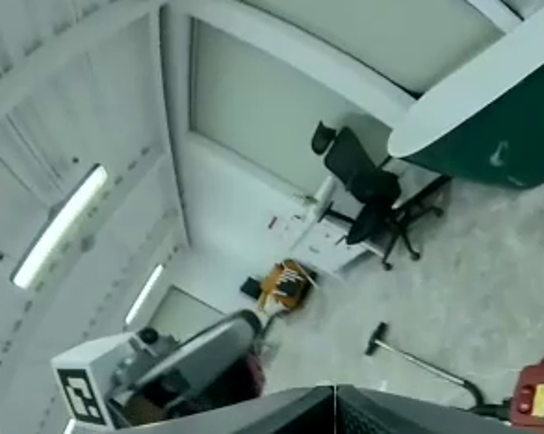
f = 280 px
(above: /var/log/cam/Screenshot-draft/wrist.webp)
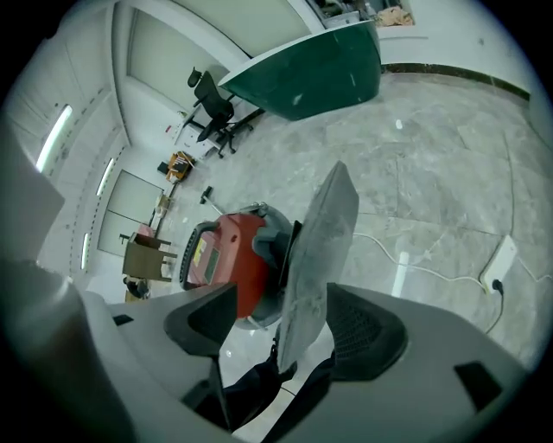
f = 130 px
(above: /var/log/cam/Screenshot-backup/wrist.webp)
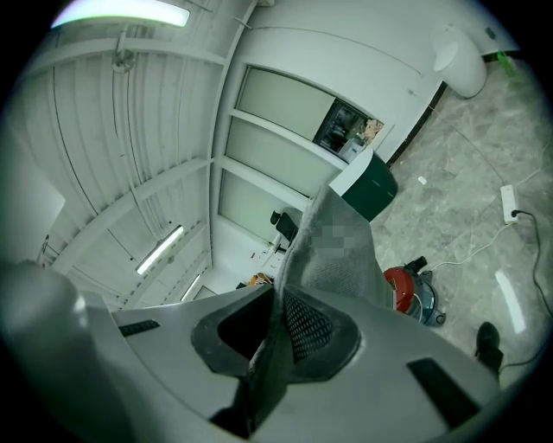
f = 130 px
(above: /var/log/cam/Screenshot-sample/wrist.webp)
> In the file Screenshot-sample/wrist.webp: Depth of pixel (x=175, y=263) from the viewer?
About 3.00 meters.
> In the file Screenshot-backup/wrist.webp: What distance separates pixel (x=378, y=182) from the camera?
About 0.47 meters.
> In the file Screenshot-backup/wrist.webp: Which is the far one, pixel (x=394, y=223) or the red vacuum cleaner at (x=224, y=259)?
Pixel (x=394, y=223).
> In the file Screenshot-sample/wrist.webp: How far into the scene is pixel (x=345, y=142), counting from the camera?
About 1.66 meters.
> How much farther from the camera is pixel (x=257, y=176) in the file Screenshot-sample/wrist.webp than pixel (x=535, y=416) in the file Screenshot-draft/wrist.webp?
2.04 meters.
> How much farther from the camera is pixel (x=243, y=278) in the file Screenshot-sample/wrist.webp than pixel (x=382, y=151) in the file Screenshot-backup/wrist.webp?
4.90 meters.
